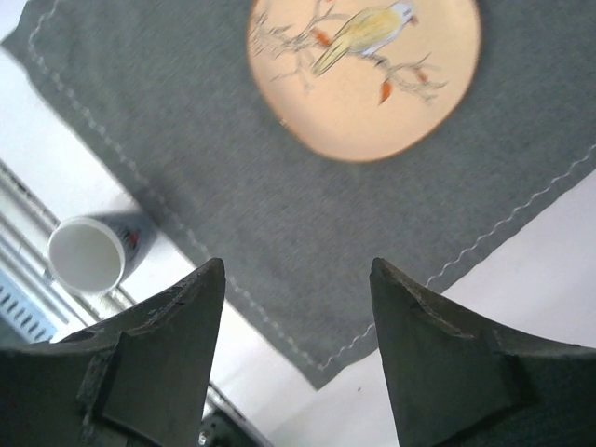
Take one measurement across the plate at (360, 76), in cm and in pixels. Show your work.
Actual span ≈ 19.4 cm
Edge pixels: (255, 81), (470, 81)
Span in pixels = 470 - 255 = 215 px
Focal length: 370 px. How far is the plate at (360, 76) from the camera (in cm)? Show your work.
Depth = focal length × actual span / span in pixels = 370 × 19.4 / 215 = 33.4 cm
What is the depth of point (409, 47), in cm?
33.4
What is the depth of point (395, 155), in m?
0.363
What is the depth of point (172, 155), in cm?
37.1
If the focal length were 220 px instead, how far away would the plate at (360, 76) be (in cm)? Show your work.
Depth = focal length × actual span / span in pixels = 220 × 19.4 / 215 = 19.9 cm
